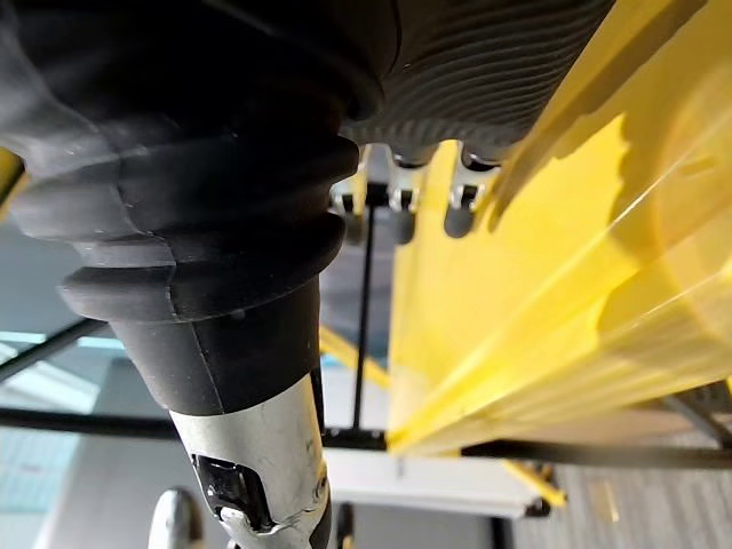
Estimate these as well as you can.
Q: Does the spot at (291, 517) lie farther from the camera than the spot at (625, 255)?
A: Yes
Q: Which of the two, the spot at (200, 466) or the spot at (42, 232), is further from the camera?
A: spot at (200, 466)
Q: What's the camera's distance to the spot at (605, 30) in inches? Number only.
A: 2.6
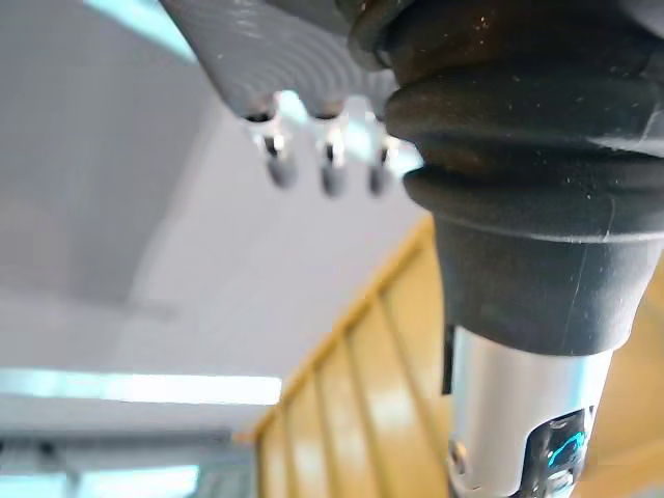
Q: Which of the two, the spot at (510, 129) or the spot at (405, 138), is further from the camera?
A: spot at (405, 138)
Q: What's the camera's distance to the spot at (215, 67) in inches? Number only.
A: 3.5
